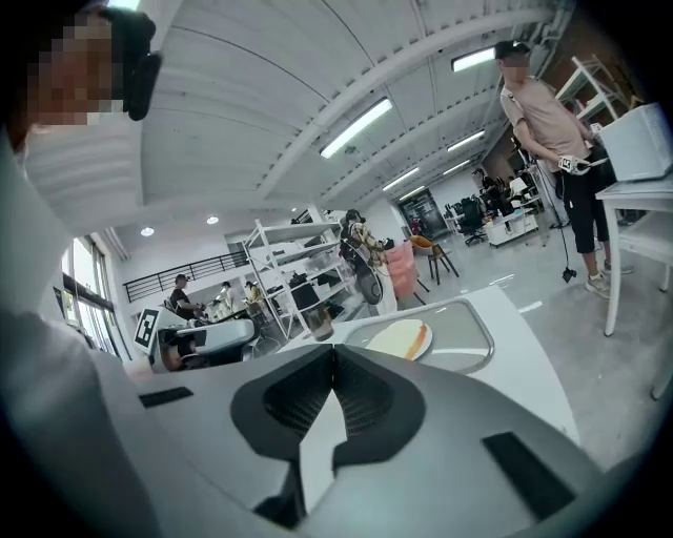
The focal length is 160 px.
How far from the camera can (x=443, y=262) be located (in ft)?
8.557

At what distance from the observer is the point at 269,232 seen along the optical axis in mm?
2181

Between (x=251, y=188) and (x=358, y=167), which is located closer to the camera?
(x=251, y=188)

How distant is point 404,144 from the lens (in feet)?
9.336

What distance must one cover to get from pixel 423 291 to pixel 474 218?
9.468ft

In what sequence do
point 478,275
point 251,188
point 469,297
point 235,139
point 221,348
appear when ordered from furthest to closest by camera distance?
point 251,188, point 478,275, point 235,139, point 469,297, point 221,348

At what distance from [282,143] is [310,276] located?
6.694 ft

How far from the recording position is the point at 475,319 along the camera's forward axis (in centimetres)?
26.3

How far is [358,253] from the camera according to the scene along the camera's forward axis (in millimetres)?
1827

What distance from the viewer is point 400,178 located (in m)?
4.152

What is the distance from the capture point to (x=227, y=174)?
6.473 feet

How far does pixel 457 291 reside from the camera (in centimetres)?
180.0

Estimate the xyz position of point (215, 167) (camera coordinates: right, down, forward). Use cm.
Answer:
(-168.5, -137.4, 170.3)

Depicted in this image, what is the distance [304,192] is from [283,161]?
4.932ft

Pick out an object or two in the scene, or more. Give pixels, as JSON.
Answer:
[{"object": "person", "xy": [551, 136]}, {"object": "bread", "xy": [400, 339]}]

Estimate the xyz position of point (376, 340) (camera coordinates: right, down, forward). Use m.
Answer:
(0.106, 0.192, 0.375)

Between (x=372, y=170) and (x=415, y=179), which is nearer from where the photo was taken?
(x=372, y=170)

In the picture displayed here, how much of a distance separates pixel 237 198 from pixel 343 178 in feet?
8.424
